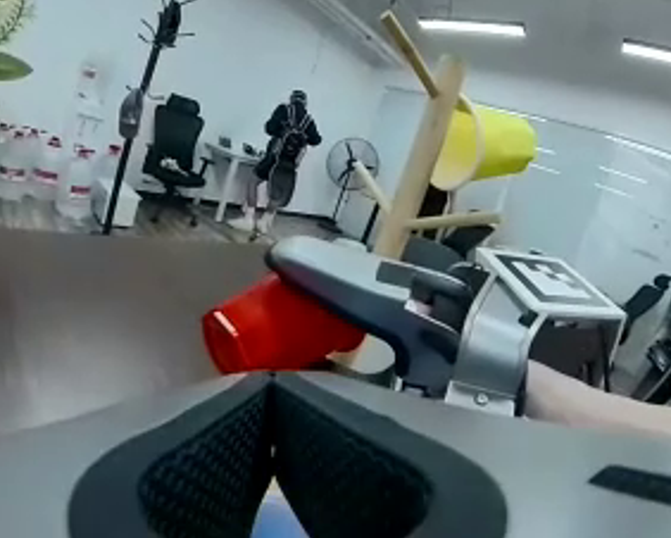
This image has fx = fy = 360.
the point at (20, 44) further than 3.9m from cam No.
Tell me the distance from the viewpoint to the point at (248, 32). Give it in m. 3.15m or so.
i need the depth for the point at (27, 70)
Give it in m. It's roughly 0.20m from the lens.
